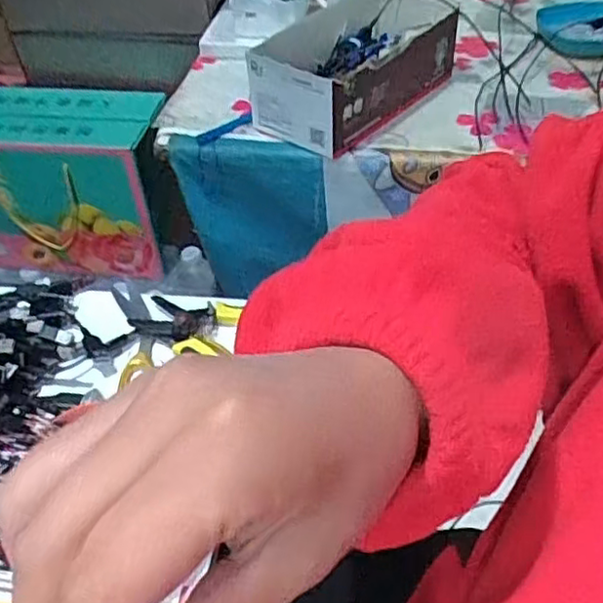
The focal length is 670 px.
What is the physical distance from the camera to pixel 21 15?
0.989 meters

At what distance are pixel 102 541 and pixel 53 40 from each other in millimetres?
1017

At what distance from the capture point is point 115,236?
1.015 metres

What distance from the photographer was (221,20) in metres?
0.900

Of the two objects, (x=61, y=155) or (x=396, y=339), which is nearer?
(x=396, y=339)

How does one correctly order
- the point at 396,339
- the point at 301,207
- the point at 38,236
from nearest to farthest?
the point at 396,339 < the point at 301,207 < the point at 38,236

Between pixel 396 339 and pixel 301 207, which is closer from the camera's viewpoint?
pixel 396 339

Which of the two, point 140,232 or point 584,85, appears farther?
point 140,232

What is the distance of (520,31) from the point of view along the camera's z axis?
3.074 ft

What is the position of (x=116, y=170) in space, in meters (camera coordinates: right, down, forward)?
(-0.248, -0.177, 0.924)

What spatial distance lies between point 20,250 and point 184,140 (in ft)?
1.390

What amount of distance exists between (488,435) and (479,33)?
31.58 inches

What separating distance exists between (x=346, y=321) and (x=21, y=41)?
987 mm

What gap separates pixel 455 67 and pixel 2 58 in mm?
686

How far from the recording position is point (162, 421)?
0.164 m

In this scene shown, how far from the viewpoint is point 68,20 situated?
96.8cm

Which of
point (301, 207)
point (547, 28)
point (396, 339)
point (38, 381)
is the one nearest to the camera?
point (396, 339)

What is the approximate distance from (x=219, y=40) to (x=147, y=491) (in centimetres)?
85.6

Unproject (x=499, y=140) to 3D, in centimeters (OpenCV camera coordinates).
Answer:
(22.7, -18.4, 76.1)

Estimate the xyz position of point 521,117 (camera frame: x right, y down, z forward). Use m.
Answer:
(0.265, -0.221, 0.797)

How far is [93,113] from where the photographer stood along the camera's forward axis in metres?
0.967

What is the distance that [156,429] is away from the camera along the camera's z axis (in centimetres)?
16.2

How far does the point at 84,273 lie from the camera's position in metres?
1.084
